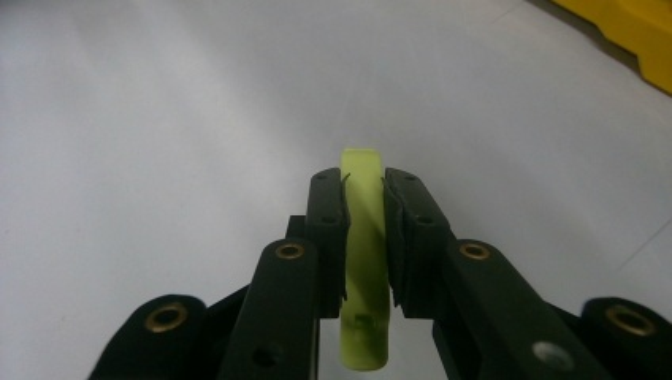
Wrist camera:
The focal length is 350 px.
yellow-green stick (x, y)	(365,238)
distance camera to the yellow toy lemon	Can't see any yellow toy lemon
